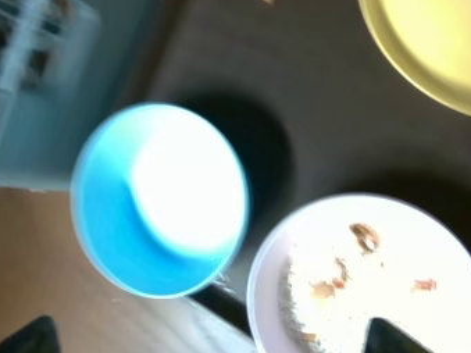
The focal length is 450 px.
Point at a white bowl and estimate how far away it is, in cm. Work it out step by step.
Pixel: (448, 289)
Opposite edges: (259, 351), (468, 253)
Size in the image = √((468 − 259)² + (351 − 253)²) = 231 px
Actual size ≈ 13.0 cm
Distance = focal length × actual size / size in the image = 450 × 13.0 / 231 = 25.3 cm
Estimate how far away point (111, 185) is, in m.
0.313
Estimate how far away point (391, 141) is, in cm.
26.8
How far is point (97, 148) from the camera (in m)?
0.292
